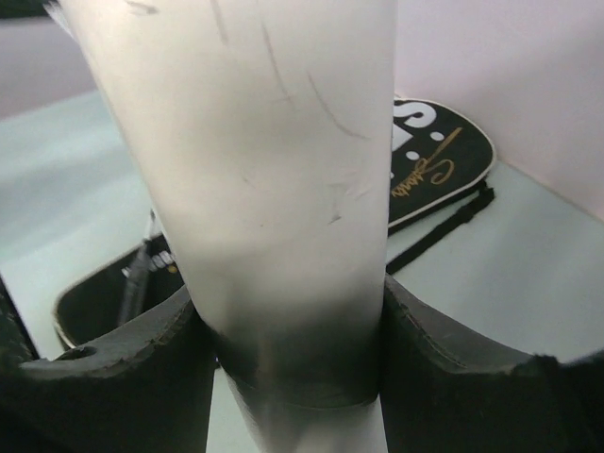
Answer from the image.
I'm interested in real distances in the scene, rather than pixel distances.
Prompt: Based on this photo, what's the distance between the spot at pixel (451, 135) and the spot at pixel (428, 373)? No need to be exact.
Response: approx. 68 cm

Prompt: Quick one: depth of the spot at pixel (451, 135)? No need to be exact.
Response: approx. 69 cm

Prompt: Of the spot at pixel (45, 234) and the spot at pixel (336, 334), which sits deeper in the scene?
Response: the spot at pixel (45, 234)

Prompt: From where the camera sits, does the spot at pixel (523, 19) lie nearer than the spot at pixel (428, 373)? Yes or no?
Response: no

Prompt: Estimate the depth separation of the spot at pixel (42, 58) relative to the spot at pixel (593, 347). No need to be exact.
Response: approx. 20 cm

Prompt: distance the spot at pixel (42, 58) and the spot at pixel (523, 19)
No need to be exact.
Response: approx. 76 cm

